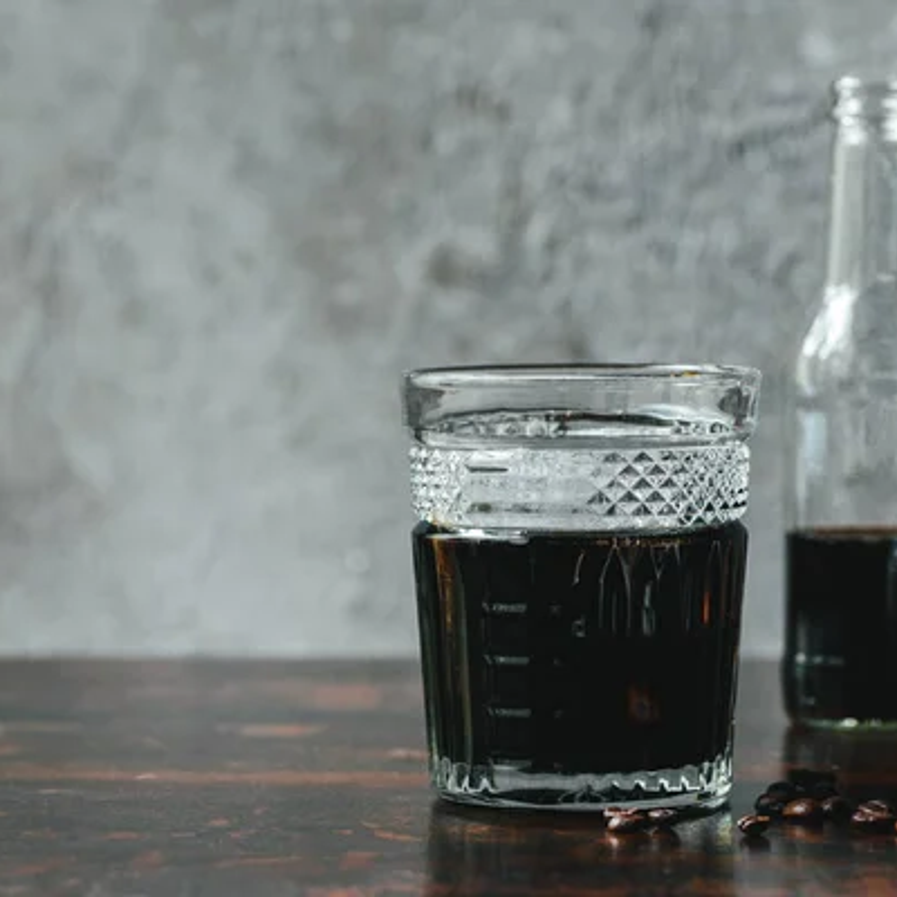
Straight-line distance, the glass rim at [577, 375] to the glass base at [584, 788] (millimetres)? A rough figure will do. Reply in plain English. Measured in 3D, the distance from the glass rim at [577, 375] to the glass base at [584, 788] is 100 mm.
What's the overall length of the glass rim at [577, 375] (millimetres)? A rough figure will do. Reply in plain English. Taking its longest dimension, the glass rim at [577, 375] measures about 88 mm.
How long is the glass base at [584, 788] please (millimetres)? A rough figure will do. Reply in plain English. The estimated length of the glass base at [584, 788] is 72 mm.
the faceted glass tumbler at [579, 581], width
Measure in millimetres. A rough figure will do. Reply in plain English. The faceted glass tumbler at [579, 581] has a width of 78 mm.
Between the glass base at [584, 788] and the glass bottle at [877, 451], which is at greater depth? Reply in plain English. In terms of distance to the camera, between the glass base at [584, 788] and the glass bottle at [877, 451] the larger belongs to the glass bottle.
